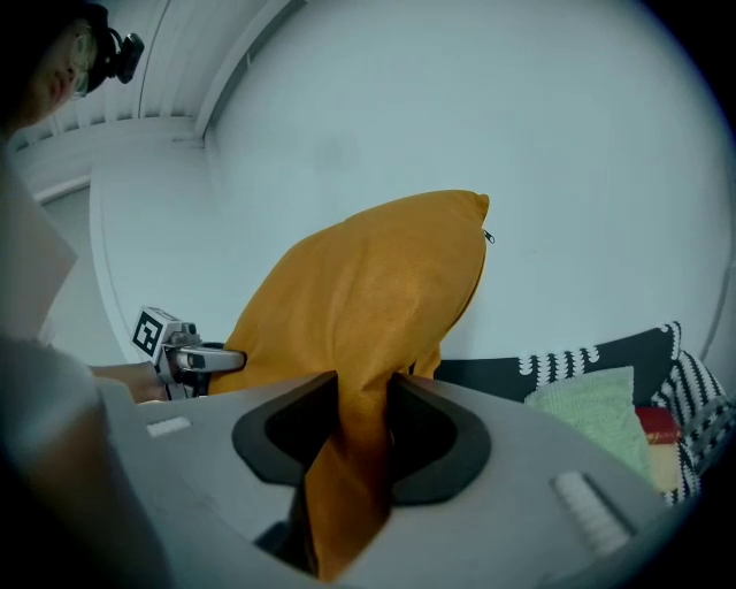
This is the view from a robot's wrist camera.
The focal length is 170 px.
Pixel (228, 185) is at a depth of 109 cm.
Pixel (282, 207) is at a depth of 93 cm.
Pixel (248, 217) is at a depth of 108 cm.
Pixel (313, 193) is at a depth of 81 cm.
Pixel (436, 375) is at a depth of 78 cm.
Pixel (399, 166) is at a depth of 59 cm.
